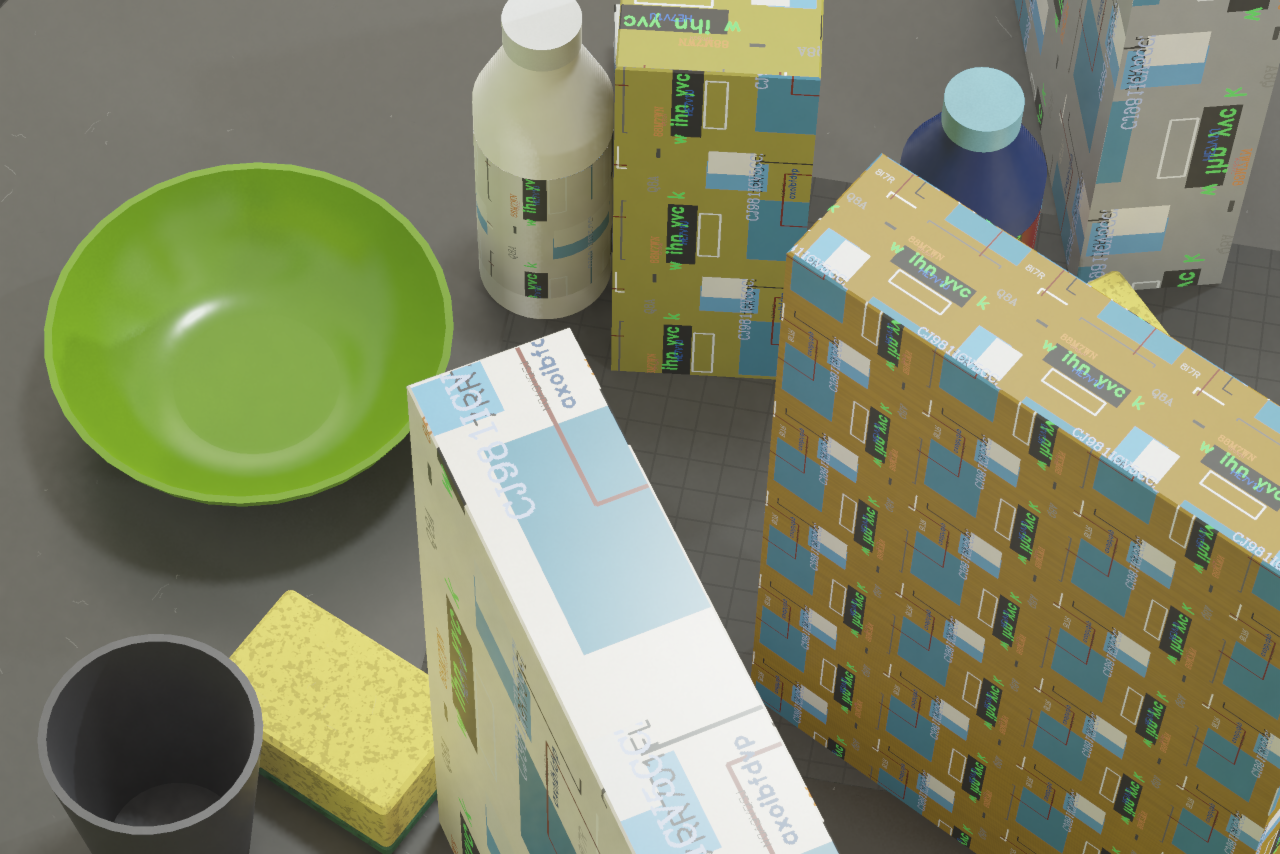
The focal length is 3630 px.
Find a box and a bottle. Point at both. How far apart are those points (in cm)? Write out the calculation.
Box: at (710, 179), depth ≈ 134.3 cm
Bottle: at (543, 164), depth ≈ 138.1 cm
Gap in the image plane ≈ 6.3 cm
Depth gap = 138.1 - 134.3 = 3.8 cm
Distance = √(gap in the image plane² + depth gap²) = √(6.3² + 3.8²) = 7.4 cm
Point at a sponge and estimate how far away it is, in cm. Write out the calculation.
Position in the image: (341, 721)
Edges: (233, 653), (436, 784)
Size in pixels = √((436 - 233)² + (784 - 653)²) = 242 px
Real size ≈ 9.0 cm
Depth = focal length × real size / size in pixels = 3630 × 9.0 / 242 = 135.0 cm
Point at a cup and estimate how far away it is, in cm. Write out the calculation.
Position in the image: (155, 748)
Edges: (38, 744), (261, 744)
Size in pixels = 261 - 38 = 223 px
Real size ≈ 7.7 cm
Depth = focal length × real size / size in pixels = 3630 × 7.7 / 223 = 125.3 cm
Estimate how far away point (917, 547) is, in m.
1.210
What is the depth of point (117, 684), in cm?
129.9
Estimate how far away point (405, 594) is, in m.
1.403
